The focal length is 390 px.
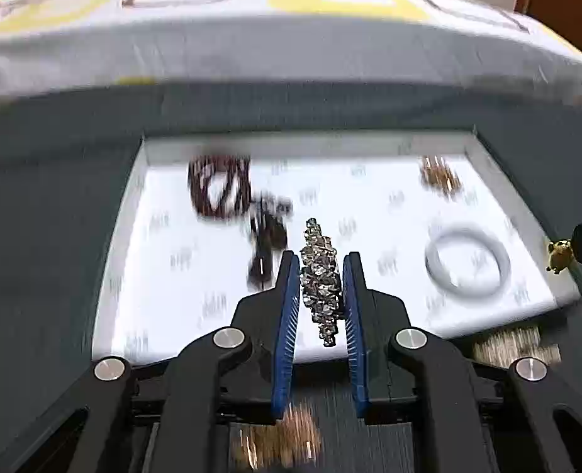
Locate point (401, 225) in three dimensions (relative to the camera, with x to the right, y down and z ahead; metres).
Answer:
(0.087, -0.008, 0.301)

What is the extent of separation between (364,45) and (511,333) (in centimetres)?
42.6

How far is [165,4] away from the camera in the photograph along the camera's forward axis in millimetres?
521

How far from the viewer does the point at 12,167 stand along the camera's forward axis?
1.102 ft

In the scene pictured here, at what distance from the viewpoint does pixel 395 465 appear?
18.2 centimetres

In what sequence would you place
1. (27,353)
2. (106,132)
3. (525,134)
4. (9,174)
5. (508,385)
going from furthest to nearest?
(525,134) → (106,132) → (9,174) → (27,353) → (508,385)

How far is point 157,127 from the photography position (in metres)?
0.403

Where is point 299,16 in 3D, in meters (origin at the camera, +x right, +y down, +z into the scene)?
(0.008, -0.296, 0.466)

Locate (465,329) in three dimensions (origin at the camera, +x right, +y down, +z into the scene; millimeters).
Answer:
(98, 57, 205)

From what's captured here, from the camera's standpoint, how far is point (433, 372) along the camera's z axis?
0.229ft

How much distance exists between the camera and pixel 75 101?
0.446m

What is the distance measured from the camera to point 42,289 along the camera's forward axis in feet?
0.799

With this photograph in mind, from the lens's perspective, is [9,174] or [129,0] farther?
[129,0]

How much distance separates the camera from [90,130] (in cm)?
39.5

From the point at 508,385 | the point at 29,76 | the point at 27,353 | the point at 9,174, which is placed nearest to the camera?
the point at 508,385

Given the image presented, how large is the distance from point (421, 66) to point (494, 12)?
32.9cm

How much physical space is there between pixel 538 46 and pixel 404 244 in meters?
0.479

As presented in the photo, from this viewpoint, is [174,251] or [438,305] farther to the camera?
[174,251]

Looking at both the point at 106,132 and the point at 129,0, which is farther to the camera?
the point at 129,0

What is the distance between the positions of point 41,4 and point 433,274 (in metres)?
0.887

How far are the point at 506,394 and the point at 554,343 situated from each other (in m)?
0.221

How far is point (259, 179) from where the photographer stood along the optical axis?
332mm

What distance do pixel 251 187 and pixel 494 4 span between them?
2128mm
